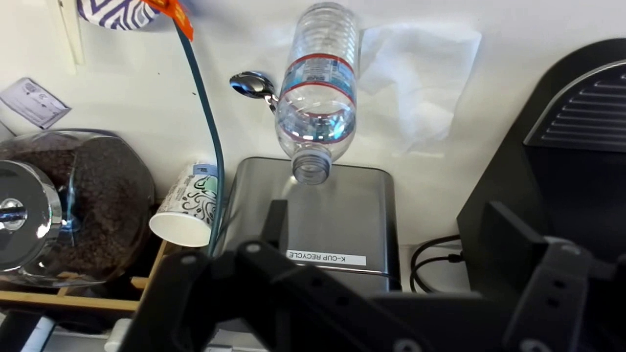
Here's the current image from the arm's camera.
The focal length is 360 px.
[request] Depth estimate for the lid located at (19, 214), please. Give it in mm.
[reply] 412
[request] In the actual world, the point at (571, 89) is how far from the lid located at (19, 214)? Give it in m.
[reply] 0.61
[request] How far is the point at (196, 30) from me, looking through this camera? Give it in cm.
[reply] 38
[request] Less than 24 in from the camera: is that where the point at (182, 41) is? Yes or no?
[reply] Yes.
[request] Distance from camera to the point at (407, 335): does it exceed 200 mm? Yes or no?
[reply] No.
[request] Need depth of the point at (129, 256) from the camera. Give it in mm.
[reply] 524
